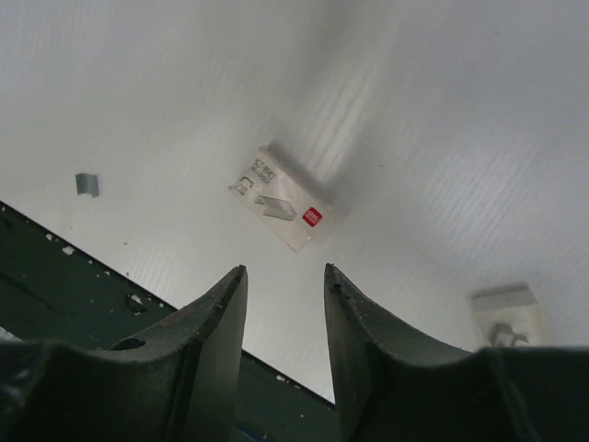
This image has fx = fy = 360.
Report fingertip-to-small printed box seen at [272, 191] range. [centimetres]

It's 5.9 centimeters.

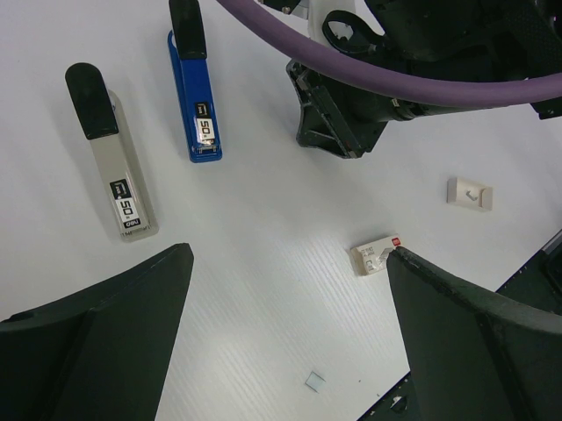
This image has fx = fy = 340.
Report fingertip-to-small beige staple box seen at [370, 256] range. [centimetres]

It's 22.0 centimeters.

